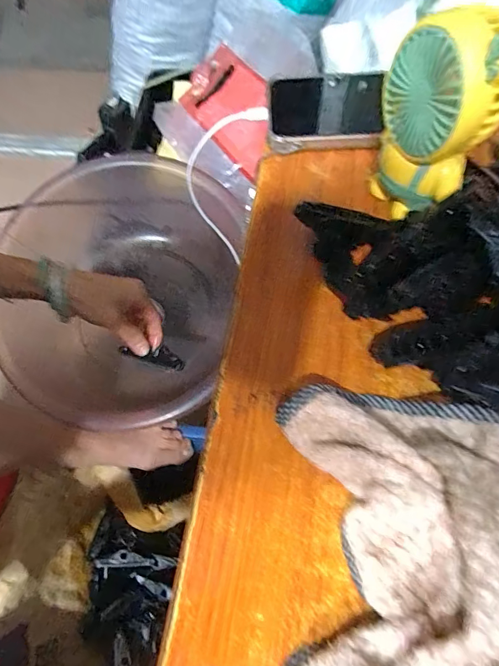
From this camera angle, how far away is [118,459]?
1.528 feet

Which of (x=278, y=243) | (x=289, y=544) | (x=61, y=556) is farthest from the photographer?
(x=61, y=556)

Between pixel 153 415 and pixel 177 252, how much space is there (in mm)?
286

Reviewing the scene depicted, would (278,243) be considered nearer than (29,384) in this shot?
Yes

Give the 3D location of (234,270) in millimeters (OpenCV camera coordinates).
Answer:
(-26, -89, 632)

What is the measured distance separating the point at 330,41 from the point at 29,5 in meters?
2.156

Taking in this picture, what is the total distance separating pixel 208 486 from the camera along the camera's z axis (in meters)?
0.204

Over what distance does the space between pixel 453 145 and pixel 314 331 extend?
0.127m

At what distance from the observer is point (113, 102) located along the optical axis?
1.009 m

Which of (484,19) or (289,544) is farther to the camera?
(484,19)

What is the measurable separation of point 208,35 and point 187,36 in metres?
0.051

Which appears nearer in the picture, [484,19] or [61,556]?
[484,19]

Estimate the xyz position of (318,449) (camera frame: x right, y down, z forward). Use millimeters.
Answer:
(35, 62, 203)

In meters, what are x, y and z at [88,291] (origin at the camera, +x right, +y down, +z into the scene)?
(-0.158, -0.037, 0.387)

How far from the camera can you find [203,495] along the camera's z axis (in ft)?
0.660

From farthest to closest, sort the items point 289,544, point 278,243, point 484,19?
point 278,243 → point 484,19 → point 289,544

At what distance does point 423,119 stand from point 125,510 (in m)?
0.523

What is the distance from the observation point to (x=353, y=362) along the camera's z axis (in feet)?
0.813

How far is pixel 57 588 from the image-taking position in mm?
452

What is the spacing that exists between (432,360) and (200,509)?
159 millimetres

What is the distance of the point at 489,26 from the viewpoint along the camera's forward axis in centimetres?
22.5

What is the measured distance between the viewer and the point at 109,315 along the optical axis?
1.307 ft

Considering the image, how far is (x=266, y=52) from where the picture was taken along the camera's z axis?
32.07 inches
